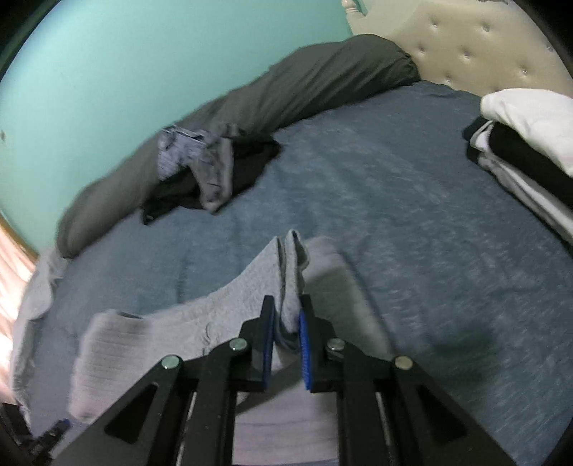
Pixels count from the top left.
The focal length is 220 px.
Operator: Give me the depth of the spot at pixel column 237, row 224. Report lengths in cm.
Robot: 38.0
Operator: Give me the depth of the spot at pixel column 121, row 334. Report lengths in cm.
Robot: 24.3
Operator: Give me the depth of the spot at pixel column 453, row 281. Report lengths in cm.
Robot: 17.1
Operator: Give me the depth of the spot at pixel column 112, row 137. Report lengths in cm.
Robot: 73.1
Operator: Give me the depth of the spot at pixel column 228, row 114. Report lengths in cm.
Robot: 59.6
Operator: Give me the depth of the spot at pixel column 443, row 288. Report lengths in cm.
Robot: 17.4
